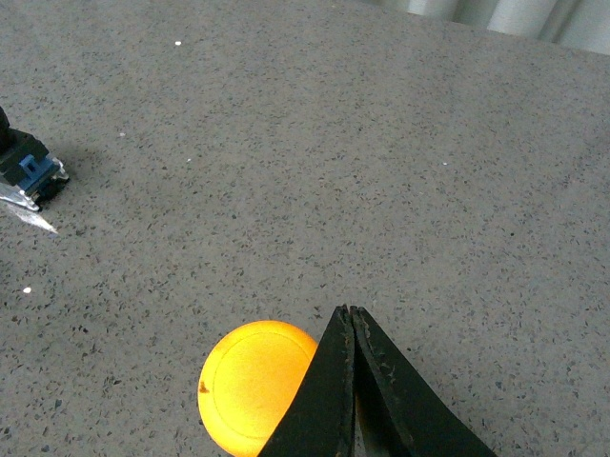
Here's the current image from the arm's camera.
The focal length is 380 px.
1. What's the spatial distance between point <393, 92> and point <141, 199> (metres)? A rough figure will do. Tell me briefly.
The distance separating point <393, 92> and point <141, 199> is roughly 0.21 metres.
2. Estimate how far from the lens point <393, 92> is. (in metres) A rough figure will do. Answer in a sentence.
Relative to the camera, point <393, 92> sits at a depth of 0.31 metres.
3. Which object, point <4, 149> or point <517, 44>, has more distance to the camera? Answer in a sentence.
In terms of distance to the camera, between point <4, 149> and point <517, 44> the larger belongs to point <517, 44>.
